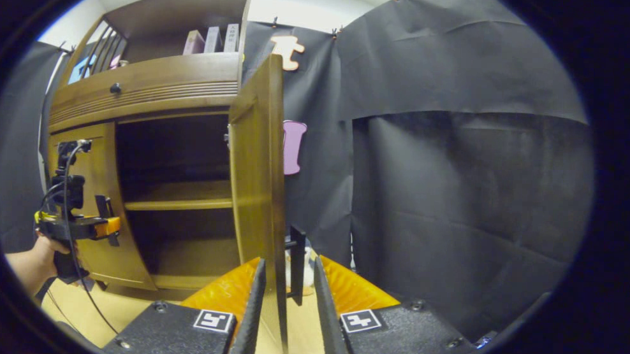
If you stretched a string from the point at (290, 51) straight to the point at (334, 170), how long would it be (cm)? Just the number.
85.3

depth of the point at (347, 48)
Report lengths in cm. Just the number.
104.3

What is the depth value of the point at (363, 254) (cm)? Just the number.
94.4

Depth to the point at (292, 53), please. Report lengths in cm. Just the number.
101.9

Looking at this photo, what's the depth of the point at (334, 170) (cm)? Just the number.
108.9

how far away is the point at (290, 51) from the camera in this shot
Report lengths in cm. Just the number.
100.9

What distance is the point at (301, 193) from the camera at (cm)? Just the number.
104.1

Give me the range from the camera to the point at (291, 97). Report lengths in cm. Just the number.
100.4

